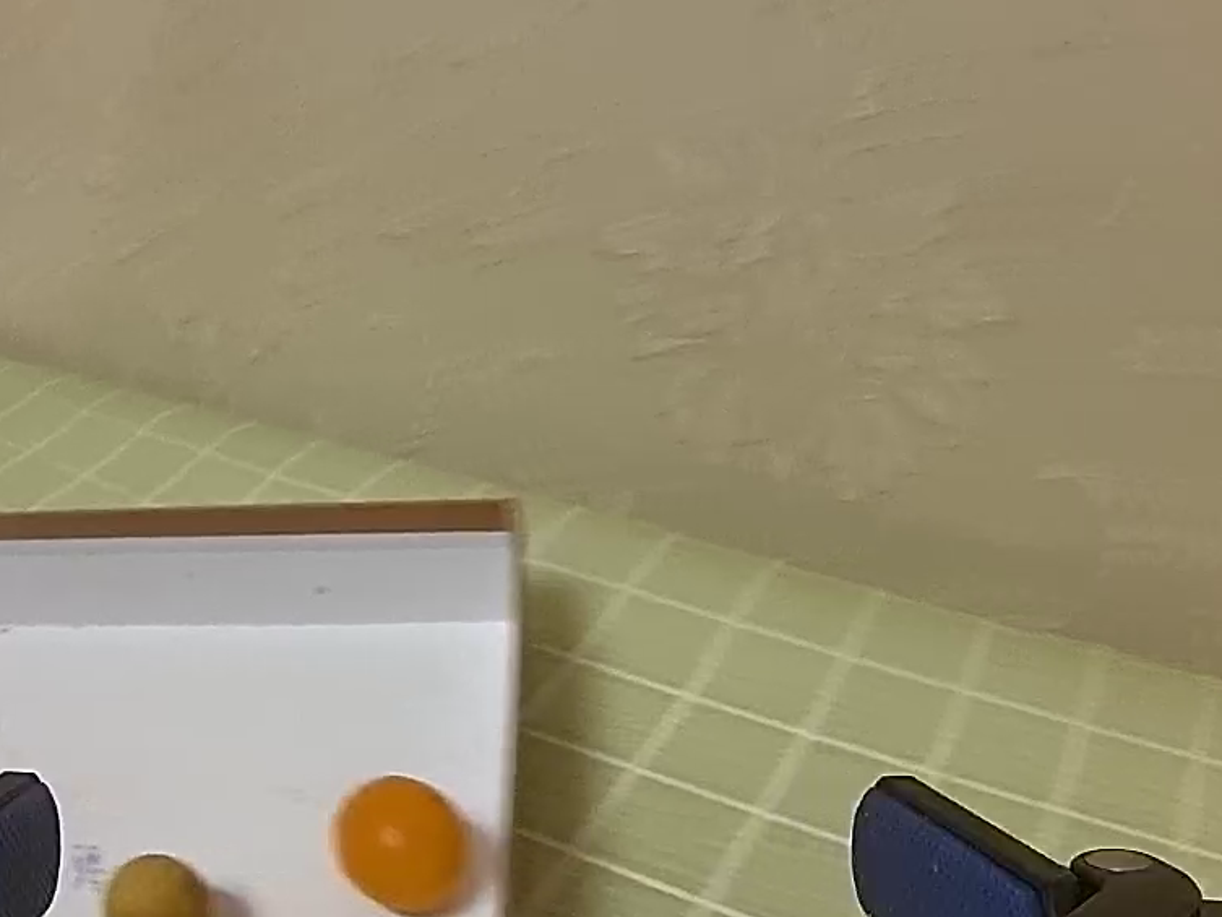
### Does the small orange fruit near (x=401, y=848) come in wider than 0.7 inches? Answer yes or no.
Yes

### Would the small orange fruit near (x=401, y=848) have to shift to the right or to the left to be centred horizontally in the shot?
Right

